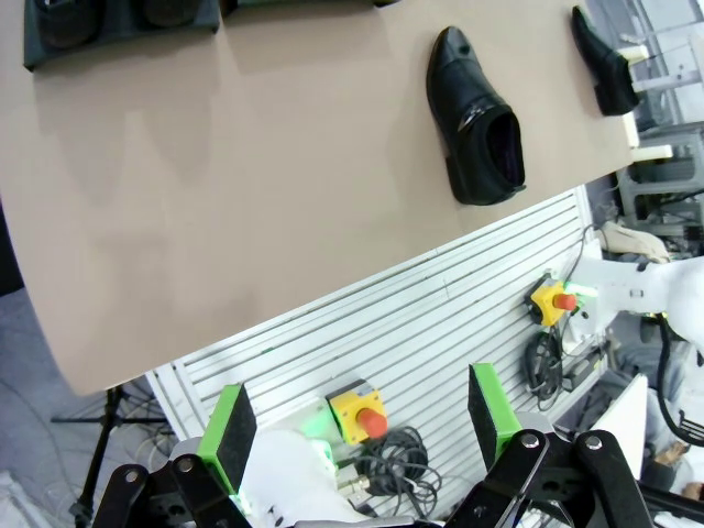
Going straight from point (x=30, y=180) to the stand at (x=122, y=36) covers 18.1 centimetres.
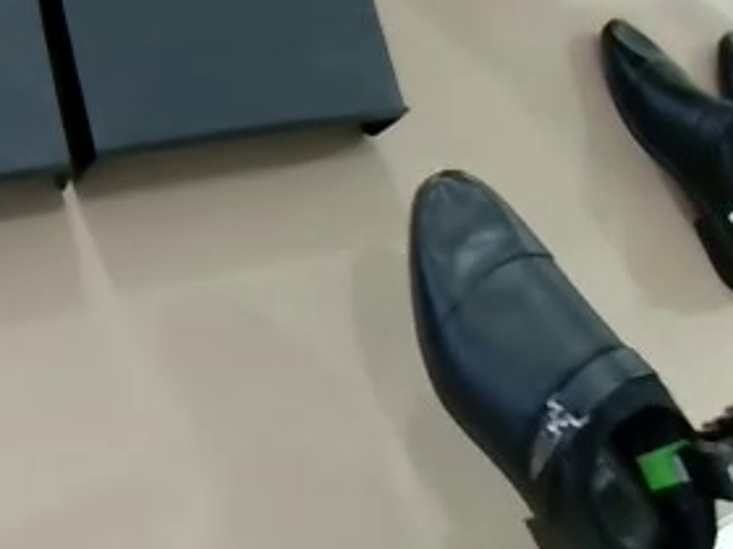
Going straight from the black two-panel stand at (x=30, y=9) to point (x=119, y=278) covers 17.6 centimetres.
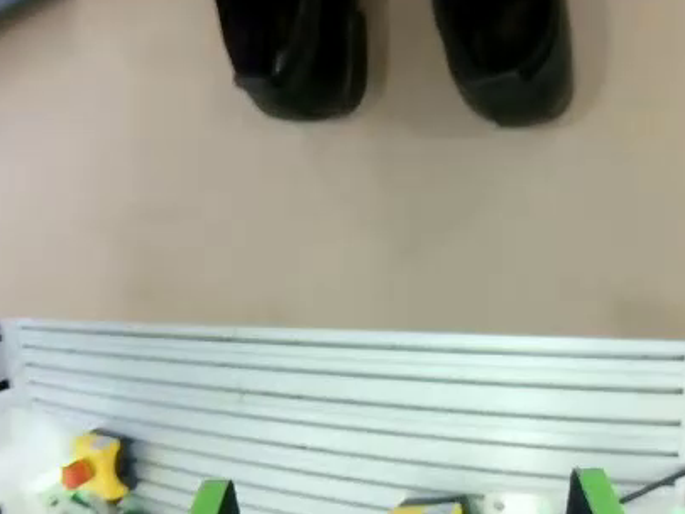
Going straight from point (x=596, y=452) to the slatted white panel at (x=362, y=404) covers 24.0 centimetres.
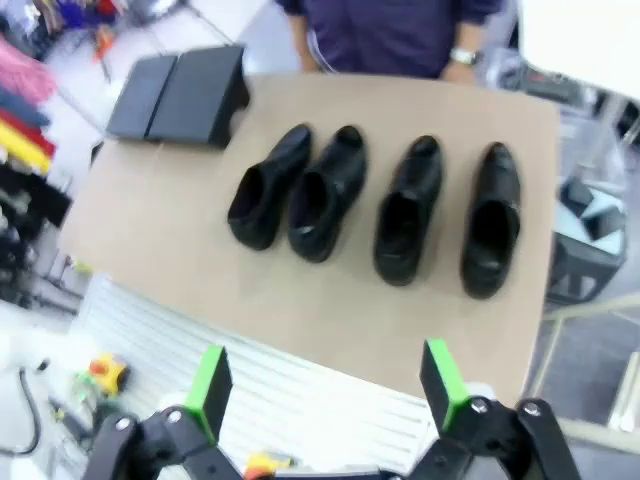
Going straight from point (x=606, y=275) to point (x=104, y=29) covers 495.3 centimetres.
